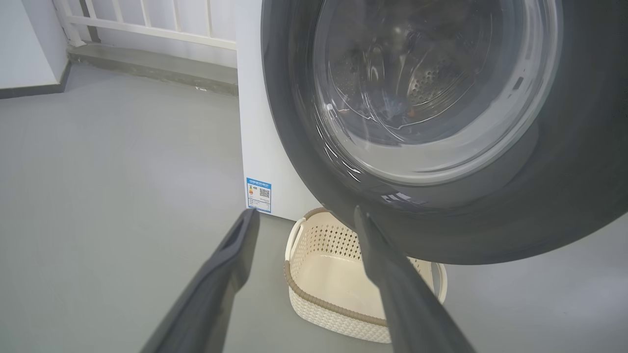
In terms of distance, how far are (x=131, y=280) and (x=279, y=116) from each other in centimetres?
45.4

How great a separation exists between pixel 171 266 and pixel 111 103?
88.8 centimetres

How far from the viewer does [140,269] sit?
1.623ft

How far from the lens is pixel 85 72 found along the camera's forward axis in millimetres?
1172

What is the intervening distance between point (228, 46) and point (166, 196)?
73.5cm

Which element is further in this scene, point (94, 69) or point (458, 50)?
point (94, 69)

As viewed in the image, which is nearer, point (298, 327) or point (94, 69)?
point (298, 327)

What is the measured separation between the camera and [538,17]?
0.933 feet

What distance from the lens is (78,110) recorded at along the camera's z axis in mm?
913

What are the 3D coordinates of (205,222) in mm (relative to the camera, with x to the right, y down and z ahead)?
(-285, 131, 616)

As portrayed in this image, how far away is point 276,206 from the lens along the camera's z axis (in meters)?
0.612

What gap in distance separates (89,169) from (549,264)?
4.588ft

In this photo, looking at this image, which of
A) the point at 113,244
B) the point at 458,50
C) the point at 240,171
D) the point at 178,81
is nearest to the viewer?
the point at 458,50

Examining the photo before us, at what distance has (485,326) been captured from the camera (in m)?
0.498

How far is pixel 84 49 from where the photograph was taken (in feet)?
4.074

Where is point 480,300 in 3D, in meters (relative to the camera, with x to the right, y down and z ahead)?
(0.387, 0.299, 0.545)

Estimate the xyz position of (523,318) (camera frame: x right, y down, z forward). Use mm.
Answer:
(477, 333, 521)

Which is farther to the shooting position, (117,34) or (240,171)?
(117,34)

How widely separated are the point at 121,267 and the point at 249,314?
0.296 m

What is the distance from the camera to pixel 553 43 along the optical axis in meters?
0.283

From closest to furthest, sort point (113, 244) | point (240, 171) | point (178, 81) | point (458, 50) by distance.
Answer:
1. point (458, 50)
2. point (113, 244)
3. point (240, 171)
4. point (178, 81)

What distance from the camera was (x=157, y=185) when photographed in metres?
0.688

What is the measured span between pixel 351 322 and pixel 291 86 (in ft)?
1.296
